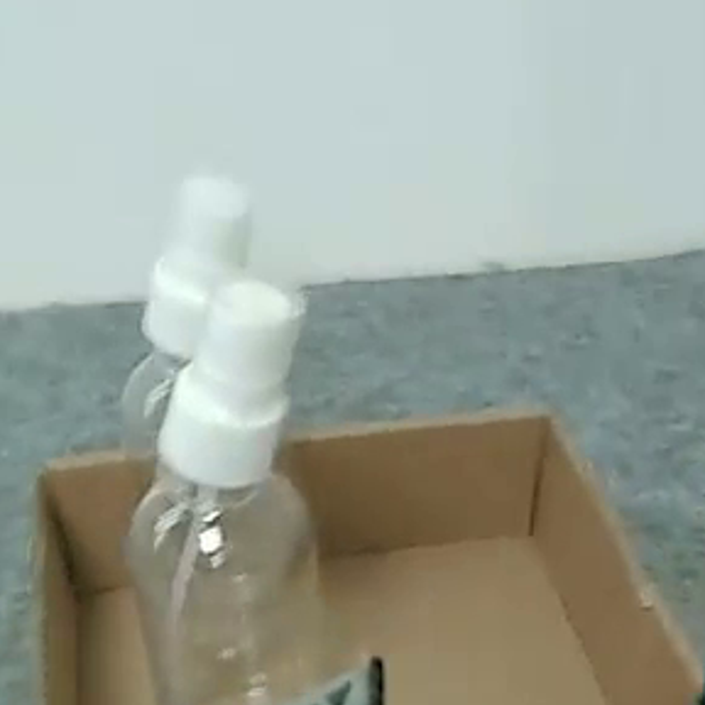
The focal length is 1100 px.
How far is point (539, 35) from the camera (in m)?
0.46
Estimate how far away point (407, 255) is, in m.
0.52
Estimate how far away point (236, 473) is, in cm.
21.9
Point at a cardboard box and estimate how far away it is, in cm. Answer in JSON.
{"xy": [537, 613], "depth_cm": 33.5}
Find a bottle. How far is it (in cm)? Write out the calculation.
Location: (221, 544)
Edge pixels: (131, 531), (307, 515)
Span in the image = sqrt((307 - 131)**2 + (531 - 515)**2) = 177 px
Physical span ~ 3.7 cm
Distance = focal length * physical span / span in the image = 1100 * 3.7 / 177 = 23.0 cm
